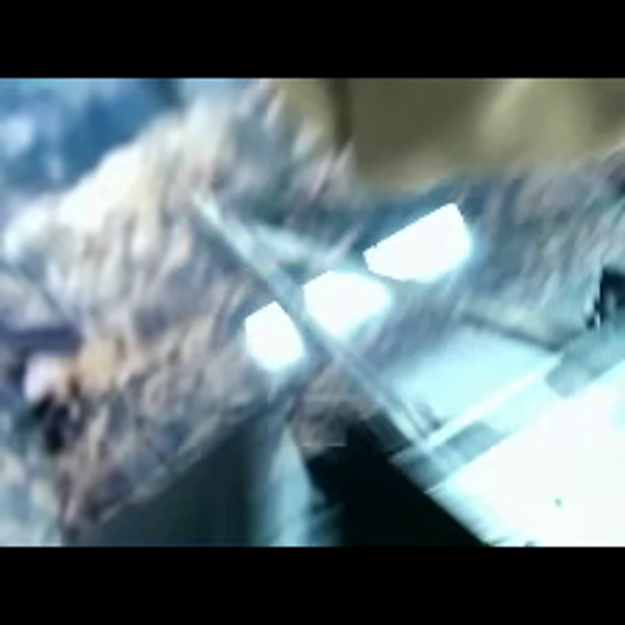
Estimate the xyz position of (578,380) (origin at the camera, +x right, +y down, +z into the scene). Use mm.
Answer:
(173, 35, 403)

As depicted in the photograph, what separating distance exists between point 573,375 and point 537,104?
0.20 metres

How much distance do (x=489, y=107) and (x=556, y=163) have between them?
5.2 cm

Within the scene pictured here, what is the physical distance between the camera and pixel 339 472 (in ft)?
0.48

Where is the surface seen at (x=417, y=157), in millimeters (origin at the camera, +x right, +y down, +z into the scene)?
(47, -62, 250)

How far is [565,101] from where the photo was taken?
263 millimetres

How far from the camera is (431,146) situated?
0.818 ft

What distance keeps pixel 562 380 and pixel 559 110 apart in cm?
18.8

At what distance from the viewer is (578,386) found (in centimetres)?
40.5

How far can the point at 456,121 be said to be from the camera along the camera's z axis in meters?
0.25

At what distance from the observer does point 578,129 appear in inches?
10.86

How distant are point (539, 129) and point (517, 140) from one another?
0.01 m

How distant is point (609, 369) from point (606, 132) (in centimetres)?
17.6

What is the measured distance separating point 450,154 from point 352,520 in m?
0.17

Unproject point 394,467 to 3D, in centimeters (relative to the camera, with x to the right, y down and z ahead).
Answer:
(2.1, 2.9, 13.7)

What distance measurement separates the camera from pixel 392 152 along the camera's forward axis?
9.60 inches

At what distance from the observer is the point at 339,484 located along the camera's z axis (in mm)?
146

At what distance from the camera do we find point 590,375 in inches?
15.86
